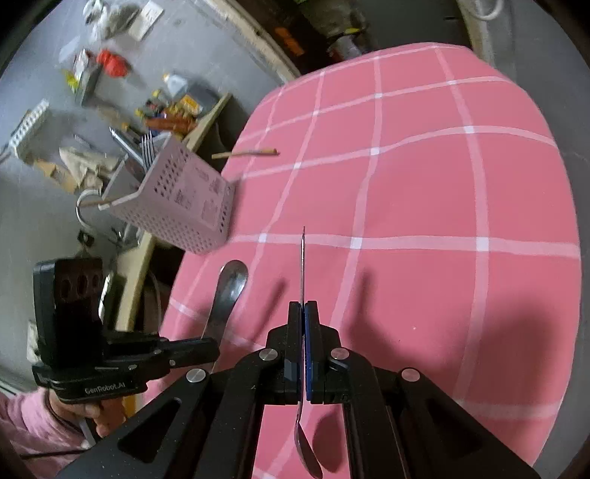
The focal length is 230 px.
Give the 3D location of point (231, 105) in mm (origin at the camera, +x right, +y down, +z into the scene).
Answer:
(-256, -543, 789)

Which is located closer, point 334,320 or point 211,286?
point 334,320

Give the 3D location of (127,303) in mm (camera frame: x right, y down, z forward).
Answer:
(-418, 153, 445)

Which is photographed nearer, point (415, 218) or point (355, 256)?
point (415, 218)

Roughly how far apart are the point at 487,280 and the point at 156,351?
0.258 meters

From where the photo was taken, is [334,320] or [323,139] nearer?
[334,320]

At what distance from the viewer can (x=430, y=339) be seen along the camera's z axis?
4.39 inches

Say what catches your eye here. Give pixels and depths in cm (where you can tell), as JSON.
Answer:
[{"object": "chopstick", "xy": [245, 153], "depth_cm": 36.7}, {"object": "cloth", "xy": [408, 183], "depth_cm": 16.3}, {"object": "holder", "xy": [180, 195]}]

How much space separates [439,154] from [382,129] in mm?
79

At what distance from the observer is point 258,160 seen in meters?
0.331

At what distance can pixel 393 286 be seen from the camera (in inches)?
5.58

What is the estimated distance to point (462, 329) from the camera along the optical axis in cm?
10.1

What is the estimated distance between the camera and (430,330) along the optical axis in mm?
114

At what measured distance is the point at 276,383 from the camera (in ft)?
0.212

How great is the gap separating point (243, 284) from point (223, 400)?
17.6 cm

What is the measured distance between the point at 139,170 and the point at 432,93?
38.3 cm

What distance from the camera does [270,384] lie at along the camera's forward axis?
6.4cm

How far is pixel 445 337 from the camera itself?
0.106 meters
